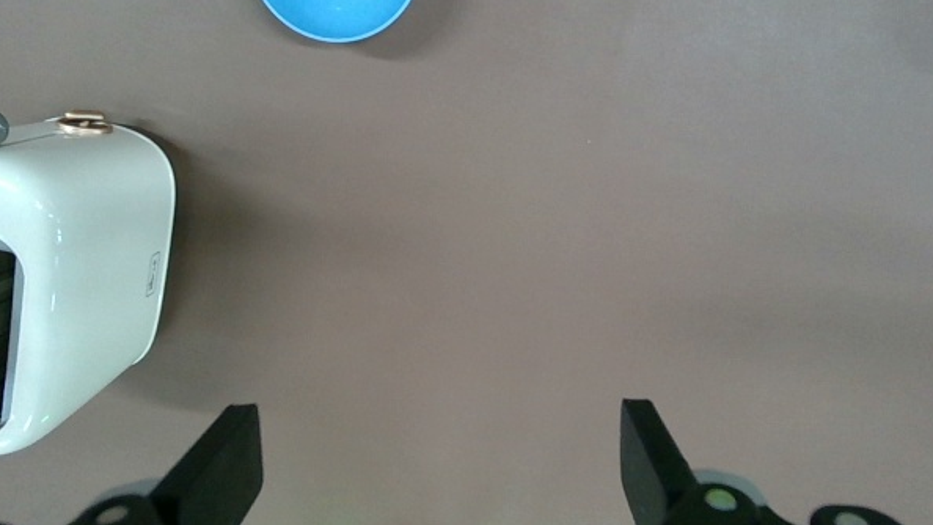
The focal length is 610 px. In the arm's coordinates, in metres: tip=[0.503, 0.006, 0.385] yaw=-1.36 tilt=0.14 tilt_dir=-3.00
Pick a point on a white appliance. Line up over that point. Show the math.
White appliance: pixel (74, 192)
Spot straight below the gripper: (474, 154)
Offset right in the picture ≈ -0.273 m
Offset up in the picture ≈ 0.003 m
Picture right, in the arm's axes = (cos(yaw), sin(yaw)) = (cos(-1.36), sin(-1.36)) = (0.209, -0.978)
Picture up, in the arm's axes = (-sin(yaw), cos(yaw)) = (0.978, 0.209)
Move = offset right * picture right + offset up * picture up = -0.273 * (0.209, -0.978) + 0.003 * (0.978, 0.209) = (-0.054, 0.268) m
Target = tip + move = (0.503, 0.006) + (-0.054, 0.268) = (0.449, 0.274) m
Distance to move = sqrt((-0.054)^2 + 0.268^2) = 0.273 m
Lined up to begin with (within 0.02 m)? 0.273 >= 0.02, so no
